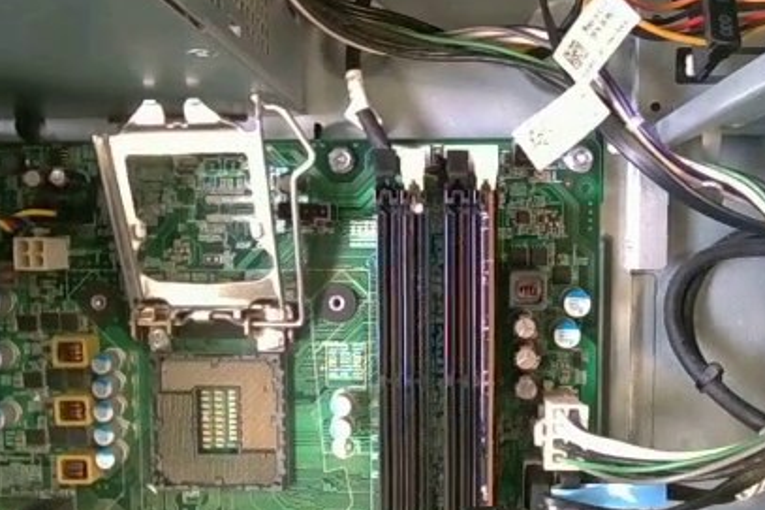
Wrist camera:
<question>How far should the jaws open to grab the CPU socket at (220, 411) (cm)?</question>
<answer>Just about 3.9 centimeters.</answer>
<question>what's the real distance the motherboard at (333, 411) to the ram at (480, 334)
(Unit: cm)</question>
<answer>It comes to 5.3 centimeters.</answer>
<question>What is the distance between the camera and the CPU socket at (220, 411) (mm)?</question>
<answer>Roughly 233 millimeters.</answer>
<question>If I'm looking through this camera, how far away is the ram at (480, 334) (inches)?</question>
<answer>It's about 8.6 inches away.</answer>
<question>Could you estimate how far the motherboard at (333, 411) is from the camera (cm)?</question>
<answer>That's 23.1 centimeters.</answer>
